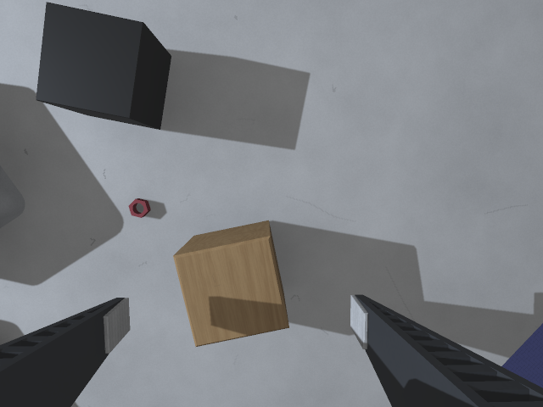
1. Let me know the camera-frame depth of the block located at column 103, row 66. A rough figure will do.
It's about 13 cm away.
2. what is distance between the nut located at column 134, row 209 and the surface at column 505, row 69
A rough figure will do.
I get 22 cm.
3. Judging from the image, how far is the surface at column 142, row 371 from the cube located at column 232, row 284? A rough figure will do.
Straight line: 10 cm.
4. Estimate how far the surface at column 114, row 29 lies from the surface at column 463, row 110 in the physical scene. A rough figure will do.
~18 cm
